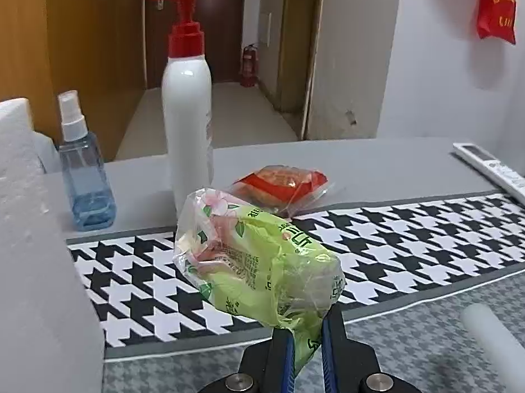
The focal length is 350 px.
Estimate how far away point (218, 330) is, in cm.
21.9
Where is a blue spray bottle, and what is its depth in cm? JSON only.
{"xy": [90, 196], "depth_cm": 27.3}
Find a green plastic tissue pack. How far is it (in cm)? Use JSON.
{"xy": [247, 259], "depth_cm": 12.0}
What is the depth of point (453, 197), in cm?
39.2
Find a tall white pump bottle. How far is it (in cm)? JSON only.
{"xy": [184, 84], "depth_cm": 22.3}
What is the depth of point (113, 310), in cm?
21.8
